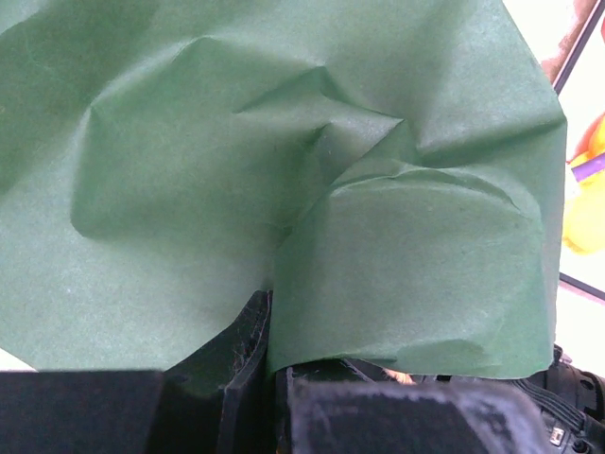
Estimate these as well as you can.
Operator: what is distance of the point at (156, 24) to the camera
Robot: 18.6 centimetres.
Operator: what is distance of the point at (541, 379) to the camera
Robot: 19.4 centimetres.
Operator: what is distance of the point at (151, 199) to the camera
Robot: 18.2 centimetres.
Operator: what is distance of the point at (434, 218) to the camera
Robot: 9.3 centimetres.
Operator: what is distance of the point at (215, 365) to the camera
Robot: 8.0 centimetres.
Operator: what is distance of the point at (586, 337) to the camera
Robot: 36.9 centimetres.
